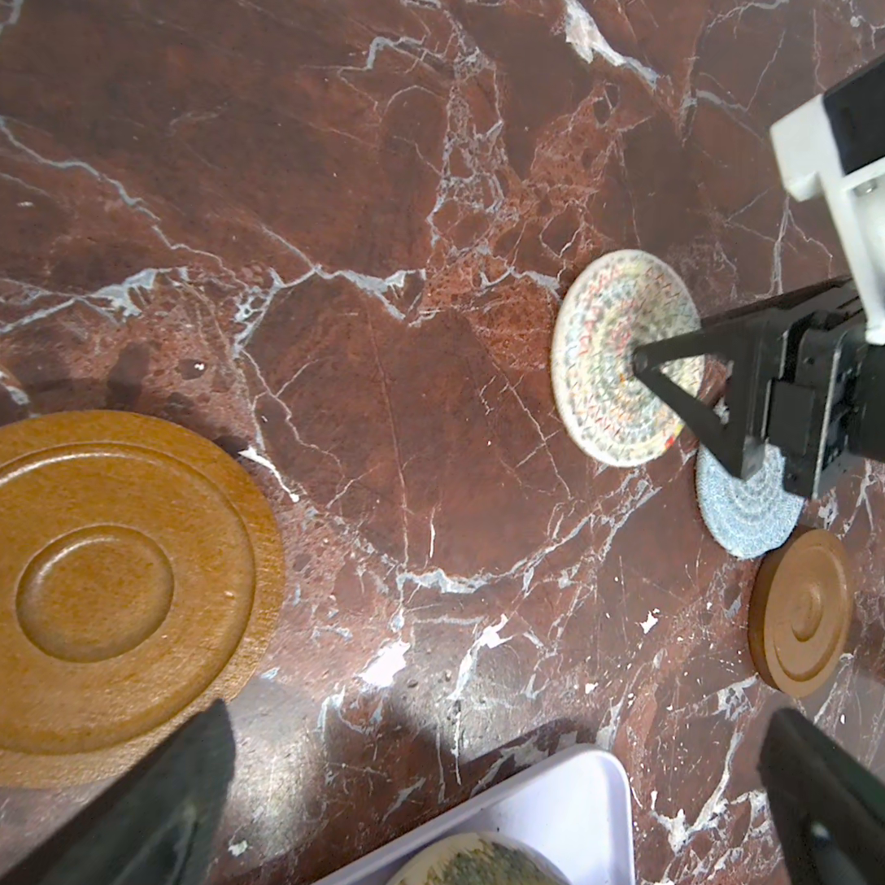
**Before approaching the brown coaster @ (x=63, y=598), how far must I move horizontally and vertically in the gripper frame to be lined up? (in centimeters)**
In gripper coordinates, pointing the fingers straight at the brown coaster @ (x=63, y=598) calls for a shift of 13.4 cm to the left and 3.3 cm down.

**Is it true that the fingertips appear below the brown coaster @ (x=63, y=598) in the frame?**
Yes.

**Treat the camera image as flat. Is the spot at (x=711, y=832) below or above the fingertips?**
The spot at (x=711, y=832) appears below the fingertips in the camera image.

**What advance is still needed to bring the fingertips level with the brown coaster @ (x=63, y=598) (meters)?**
Projected onto the approach axis, the distance from the fingertips to the brown coaster @ (x=63, y=598) comes to 0.067 m.

